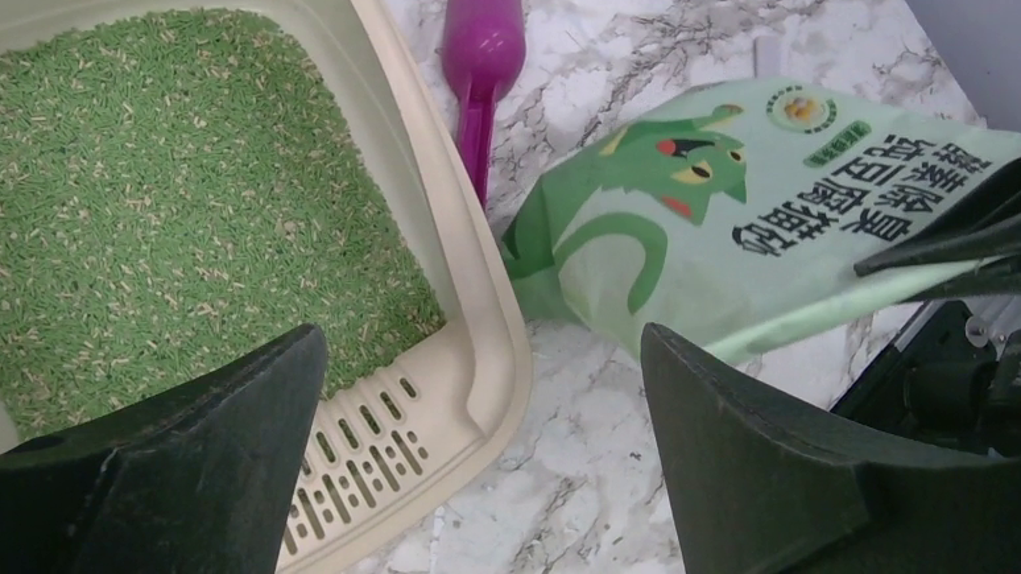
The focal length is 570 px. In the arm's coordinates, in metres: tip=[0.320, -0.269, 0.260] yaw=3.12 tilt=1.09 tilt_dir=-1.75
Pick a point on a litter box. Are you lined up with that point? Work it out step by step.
Litter box: at (412, 429)
Going straight down, the gripper lands at: (403, 357)
Offset right in the picture: about 0.005 m
Offset up in the picture: about -0.036 m
Picture right, in the arm's axes = (cos(yaw), sin(yaw)) = (cos(3.12), sin(3.12)) = (-1.000, 0.022)
Picture up, in the arm's axes = (-sin(yaw), cos(yaw)) = (-0.022, -1.000)
Move = offset right * picture right + offset up * picture up = 0.005 * (-1.000, 0.022) + (-0.036) * (-0.022, -1.000) = (-0.004, 0.036) m
Target = tip + move = (0.320, -0.269) + (-0.004, 0.036) = (0.316, -0.233) m
Distance to move = sqrt((-0.004)^2 + 0.036^2) = 0.036 m
Lined up (within 0.02 m)? 0.036 >= 0.02, so no
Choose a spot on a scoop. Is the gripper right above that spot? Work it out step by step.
Scoop: at (482, 33)
Going straight down, the gripper lands at: (403, 357)
Offset right in the picture: about 0.050 m
Offset up in the picture: about 0.219 m
Picture right, in the arm's axes = (cos(yaw), sin(yaw)) = (cos(3.12), sin(3.12)) = (-1.000, 0.022)
Picture up, in the arm's axes = (-sin(yaw), cos(yaw)) = (-0.022, -1.000)
Move = offset right * picture right + offset up * picture up = 0.050 * (-1.000, 0.022) + 0.219 * (-0.022, -1.000) = (-0.055, -0.218) m
Target = tip + move = (0.320, -0.269) + (-0.055, -0.218) = (0.265, -0.487) m
Distance to move = sqrt((-0.055)^2 + (-0.218)^2) = 0.225 m
Lined up (within 0.02 m)? 0.225 >= 0.02, so no
